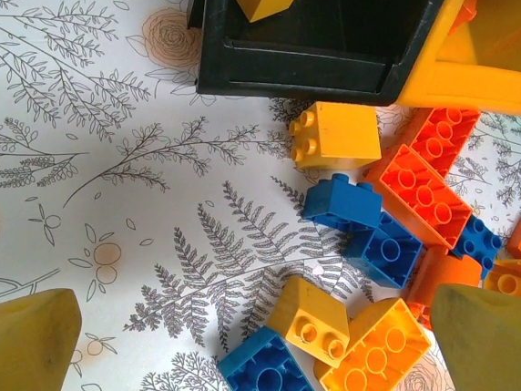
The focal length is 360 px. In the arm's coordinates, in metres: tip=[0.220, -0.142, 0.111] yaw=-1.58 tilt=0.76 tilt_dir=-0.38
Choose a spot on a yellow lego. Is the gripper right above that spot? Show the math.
Yellow lego: pixel (309, 317)
Spot straight below the gripper: (193, 284)
Gap right in the image: about 0.052 m
Gap up in the image: about -0.016 m
Image right, in the arm's axes = (cos(yaw), sin(yaw)) = (cos(-1.58), sin(-1.58)) = (-0.009, -1.000)
Image up, in the arm's axes = (-sin(yaw), cos(yaw)) = (1.000, -0.009)
Move = gap right * image right + gap up * image up = 0.052 * (-0.009, -1.000) + (-0.016) * (1.000, -0.009) = (-0.016, -0.052) m
Target = tip + move = (0.220, -0.142) + (-0.016, -0.052) = (0.204, -0.194) m
Length of the move = sqrt((-0.016)^2 + (-0.052)^2) = 0.054 m
Lined up (within 0.02 m)? 0.054 >= 0.02, so no
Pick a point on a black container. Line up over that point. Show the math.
Black container: pixel (347, 42)
Spot straight below the gripper: (193, 284)
Gap right in the image: about 0.100 m
Gap up in the image: about 0.155 m
Image right, in the arm's axes = (cos(yaw), sin(yaw)) = (cos(-1.58), sin(-1.58)) = (-0.009, -1.000)
Image up, in the arm's axes = (-sin(yaw), cos(yaw)) = (1.000, -0.009)
Move = gap right * image right + gap up * image up = 0.100 * (-0.009, -1.000) + 0.155 * (1.000, -0.009) = (0.154, -0.101) m
Target = tip + move = (0.220, -0.142) + (0.154, -0.101) = (0.374, -0.243) m
Length of the move = sqrt(0.154^2 + (-0.101)^2) = 0.184 m
Lined up before the move (within 0.02 m)? 0.184 >= 0.02, so no
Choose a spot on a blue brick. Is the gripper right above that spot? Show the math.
Blue brick: pixel (339, 204)
Spot straight below the gripper: (193, 284)
Gap right in the image: about 0.071 m
Gap up in the image: about 0.039 m
Image right, in the arm's axes = (cos(yaw), sin(yaw)) = (cos(-1.58), sin(-1.58)) = (-0.009, -1.000)
Image up, in the arm's axes = (-sin(yaw), cos(yaw)) = (1.000, -0.009)
Move = gap right * image right + gap up * image up = 0.071 * (-0.009, -1.000) + 0.039 * (1.000, -0.009) = (0.038, -0.071) m
Target = tip + move = (0.220, -0.142) + (0.038, -0.071) = (0.258, -0.213) m
Length of the move = sqrt(0.038^2 + (-0.071)^2) = 0.081 m
Lined up (within 0.02 m)? 0.081 >= 0.02, so no
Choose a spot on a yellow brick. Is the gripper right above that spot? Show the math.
Yellow brick: pixel (513, 277)
Spot straight below the gripper: (193, 284)
Gap right in the image: about 0.202 m
Gap up in the image: about -0.002 m
Image right, in the arm's axes = (cos(yaw), sin(yaw)) = (cos(-1.58), sin(-1.58)) = (-0.009, -1.000)
Image up, in the arm's axes = (-sin(yaw), cos(yaw)) = (1.000, -0.009)
Move = gap right * image right + gap up * image up = 0.202 * (-0.009, -1.000) + (-0.002) * (1.000, -0.009) = (-0.004, -0.202) m
Target = tip + move = (0.220, -0.142) + (-0.004, -0.202) = (0.216, -0.344) m
Length of the move = sqrt((-0.004)^2 + (-0.202)^2) = 0.202 m
Lined up (within 0.02 m)? 0.202 >= 0.02, so no
